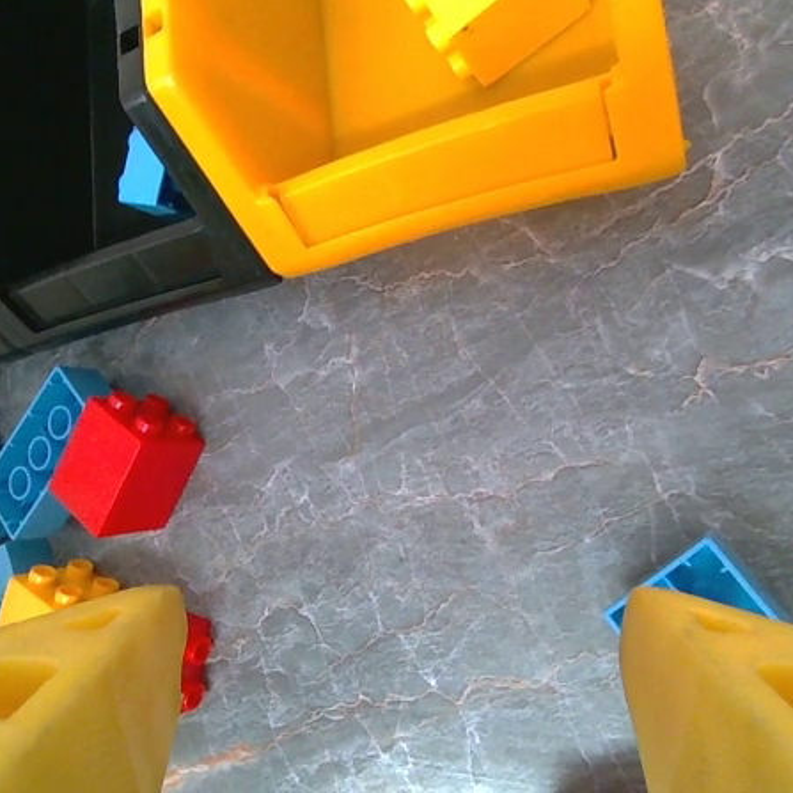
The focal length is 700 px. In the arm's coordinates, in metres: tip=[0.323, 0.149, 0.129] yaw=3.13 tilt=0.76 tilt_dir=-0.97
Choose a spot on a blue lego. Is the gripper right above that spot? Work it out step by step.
Blue lego: pixel (15, 483)
Going straight down, the gripper lands at: (599, 539)
Error right in the picture: about -0.222 m
Error up in the picture: about 0.011 m
Picture right, in the arm's axes = (cos(yaw), sin(yaw)) = (cos(3.13), sin(3.13)) = (-1.000, 0.012)
Picture up, in the arm's axes = (-sin(yaw), cos(yaw)) = (-0.012, -1.000)
Move = error right * picture right + error up * picture up = -0.222 * (-1.000, 0.012) + 0.011 * (-0.012, -1.000) = (0.222, -0.014) m
Goal = tip + move = (0.323, 0.149) + (0.222, -0.014) = (0.545, 0.135) m
Length of the move = sqrt(0.222^2 + (-0.014)^2) = 0.222 m
Lined up (within 0.02 m)? 0.222 >= 0.02, so no
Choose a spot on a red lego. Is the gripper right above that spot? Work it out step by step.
Red lego: pixel (130, 460)
Going straight down, the gripper lands at: (599, 539)
Error right in the picture: about -0.146 m
Error up in the picture: about 0.021 m
Picture right, in the arm's axes = (cos(yaw), sin(yaw)) = (cos(3.13), sin(3.13)) = (-1.000, 0.012)
Picture up, in the arm's axes = (-sin(yaw), cos(yaw)) = (-0.012, -1.000)
Move = error right * picture right + error up * picture up = -0.146 * (-1.000, 0.012) + 0.021 * (-0.012, -1.000) = (0.146, -0.023) m
Goal = tip + move = (0.323, 0.149) + (0.146, -0.023) = (0.469, 0.126) m
Length of the move = sqrt(0.146^2 + (-0.023)^2) = 0.148 m
Lined up (within 0.02 m)? 0.148 >= 0.02, so no
